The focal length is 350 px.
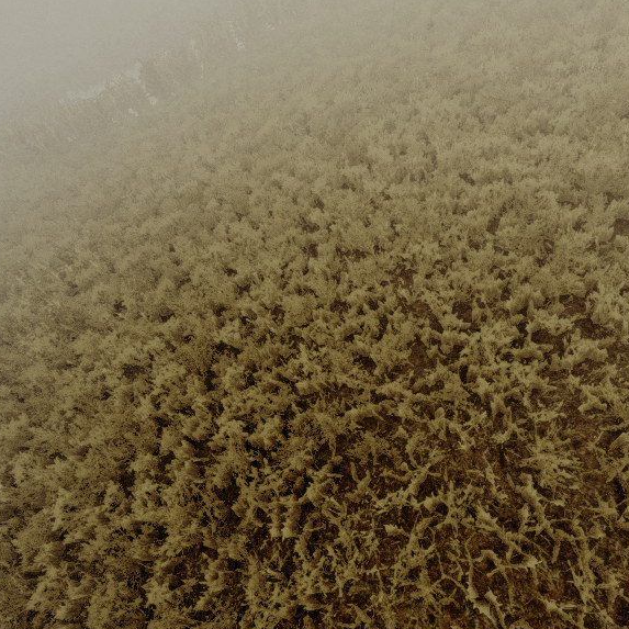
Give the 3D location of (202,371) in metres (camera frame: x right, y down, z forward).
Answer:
(-2.09, 1.07, 6.66)

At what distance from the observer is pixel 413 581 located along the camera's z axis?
3.80 metres

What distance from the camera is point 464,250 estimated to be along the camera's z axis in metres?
5.93

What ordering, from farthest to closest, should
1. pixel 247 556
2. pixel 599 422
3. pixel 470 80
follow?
pixel 470 80 → pixel 247 556 → pixel 599 422

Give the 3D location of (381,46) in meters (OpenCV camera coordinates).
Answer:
(2.33, -9.26, 12.02)

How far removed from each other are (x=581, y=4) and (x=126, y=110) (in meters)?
21.1

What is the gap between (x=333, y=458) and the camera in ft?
14.8

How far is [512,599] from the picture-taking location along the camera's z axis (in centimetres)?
338

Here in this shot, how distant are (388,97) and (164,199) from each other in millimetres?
7377

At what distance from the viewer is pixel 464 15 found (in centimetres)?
1143

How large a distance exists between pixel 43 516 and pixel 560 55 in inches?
540

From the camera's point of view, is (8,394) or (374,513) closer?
(374,513)

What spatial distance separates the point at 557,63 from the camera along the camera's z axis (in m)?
7.60

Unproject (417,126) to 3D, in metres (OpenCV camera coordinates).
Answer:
(2.51, -4.55, 8.42)

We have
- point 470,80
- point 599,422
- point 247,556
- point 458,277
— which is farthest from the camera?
point 470,80

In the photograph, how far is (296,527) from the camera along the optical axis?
177 inches

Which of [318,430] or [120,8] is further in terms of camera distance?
[120,8]

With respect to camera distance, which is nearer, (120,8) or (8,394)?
(8,394)

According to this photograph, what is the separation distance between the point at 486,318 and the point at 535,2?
10358 millimetres

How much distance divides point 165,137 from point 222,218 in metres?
8.32

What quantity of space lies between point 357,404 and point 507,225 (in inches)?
155

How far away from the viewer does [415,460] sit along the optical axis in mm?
4134

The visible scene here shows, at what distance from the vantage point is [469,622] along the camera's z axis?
11.4 feet
